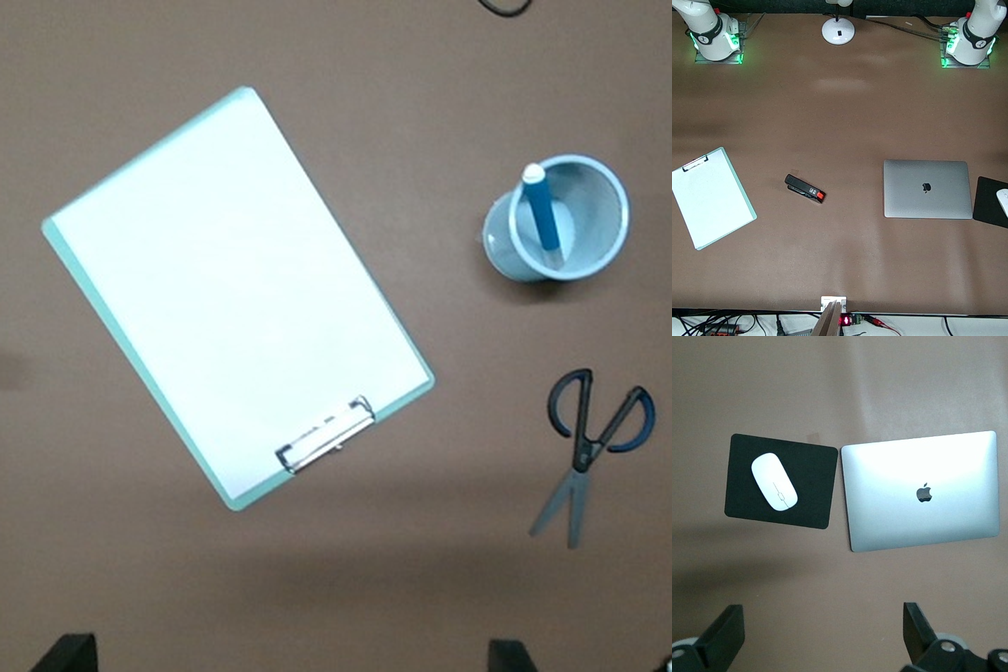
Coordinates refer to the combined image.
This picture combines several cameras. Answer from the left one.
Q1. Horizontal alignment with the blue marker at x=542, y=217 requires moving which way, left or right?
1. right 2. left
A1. 1

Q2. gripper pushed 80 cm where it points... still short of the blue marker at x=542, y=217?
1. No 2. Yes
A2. 1

